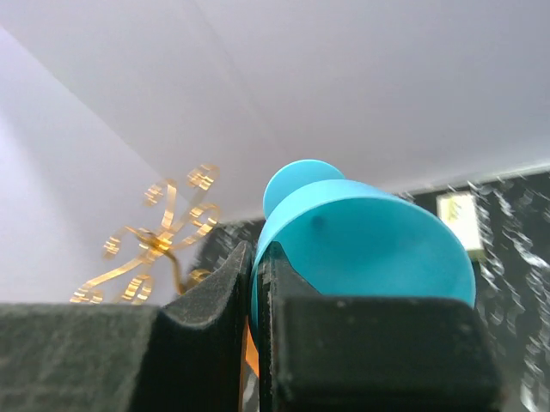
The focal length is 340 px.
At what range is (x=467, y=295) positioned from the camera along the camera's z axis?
0.131 metres

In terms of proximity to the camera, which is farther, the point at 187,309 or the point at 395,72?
the point at 395,72

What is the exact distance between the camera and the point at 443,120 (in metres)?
0.583

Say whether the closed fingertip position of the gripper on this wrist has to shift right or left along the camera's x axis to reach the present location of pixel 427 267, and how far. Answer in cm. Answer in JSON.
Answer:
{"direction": "right", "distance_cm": 7.7}

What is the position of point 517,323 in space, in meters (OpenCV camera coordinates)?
(0.315, 0.148, 0.434)

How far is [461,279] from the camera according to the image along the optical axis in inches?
5.30

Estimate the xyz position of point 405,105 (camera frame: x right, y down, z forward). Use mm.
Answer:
(225, -181, 584)

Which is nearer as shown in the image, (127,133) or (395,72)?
(395,72)

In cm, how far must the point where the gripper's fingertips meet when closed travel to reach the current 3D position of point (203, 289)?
6.2

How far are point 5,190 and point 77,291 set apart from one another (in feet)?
0.819

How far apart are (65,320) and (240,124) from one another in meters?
0.731

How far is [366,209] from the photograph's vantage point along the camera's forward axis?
169 mm

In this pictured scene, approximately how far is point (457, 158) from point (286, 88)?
13.61 inches

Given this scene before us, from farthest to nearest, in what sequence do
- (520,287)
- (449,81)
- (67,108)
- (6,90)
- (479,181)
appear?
(67,108) > (6,90) > (479,181) > (449,81) > (520,287)

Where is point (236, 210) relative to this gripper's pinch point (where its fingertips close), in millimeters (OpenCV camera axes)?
(-104, -12, 830)

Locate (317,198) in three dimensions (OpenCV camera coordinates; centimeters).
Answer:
(1.6, -0.4, 13.2)

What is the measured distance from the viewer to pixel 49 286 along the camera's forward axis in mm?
703

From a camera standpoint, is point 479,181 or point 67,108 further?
point 67,108

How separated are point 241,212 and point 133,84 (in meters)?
0.428

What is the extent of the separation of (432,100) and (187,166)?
60.0 centimetres

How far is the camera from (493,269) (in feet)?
1.626

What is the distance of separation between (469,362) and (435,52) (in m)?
0.583

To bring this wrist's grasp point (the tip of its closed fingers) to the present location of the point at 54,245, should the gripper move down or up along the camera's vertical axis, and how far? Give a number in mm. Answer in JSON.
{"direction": "down", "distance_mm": 60}

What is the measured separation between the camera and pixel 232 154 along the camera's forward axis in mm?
811

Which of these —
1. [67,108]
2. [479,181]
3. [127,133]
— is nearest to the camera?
[479,181]

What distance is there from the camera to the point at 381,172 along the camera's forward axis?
70.9 centimetres

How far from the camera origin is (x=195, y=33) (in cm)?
60.6
